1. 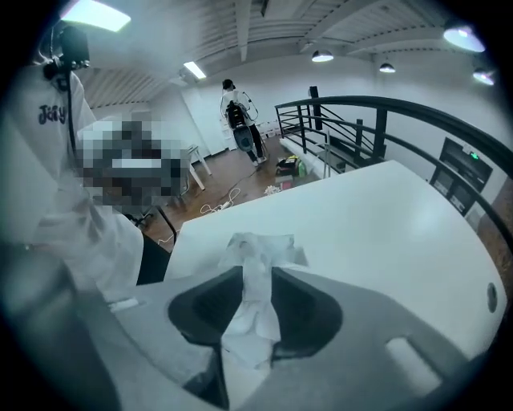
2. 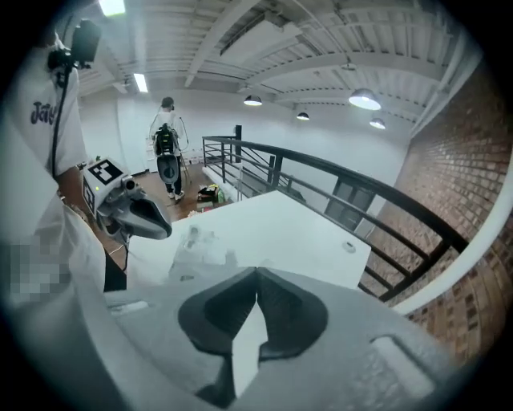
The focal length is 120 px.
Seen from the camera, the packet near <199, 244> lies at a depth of 0.32 m.
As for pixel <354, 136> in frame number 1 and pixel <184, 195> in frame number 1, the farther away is pixel <354, 136> in frame number 1.
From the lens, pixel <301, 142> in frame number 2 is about 5.85 m away.
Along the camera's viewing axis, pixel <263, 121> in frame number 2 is 4.82 m out.
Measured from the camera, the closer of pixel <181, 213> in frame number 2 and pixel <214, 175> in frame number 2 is pixel <181, 213> in frame number 2.
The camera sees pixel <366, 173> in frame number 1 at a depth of 0.29 m.
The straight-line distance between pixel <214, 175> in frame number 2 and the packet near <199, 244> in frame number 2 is 2.72 m.
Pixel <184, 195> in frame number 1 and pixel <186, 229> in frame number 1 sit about 2.62 m from each other.
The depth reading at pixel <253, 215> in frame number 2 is 0.54 m.
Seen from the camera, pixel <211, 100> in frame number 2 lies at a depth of 3.37 m.
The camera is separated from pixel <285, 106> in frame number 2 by 4.99 m.
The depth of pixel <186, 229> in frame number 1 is 0.35 m.
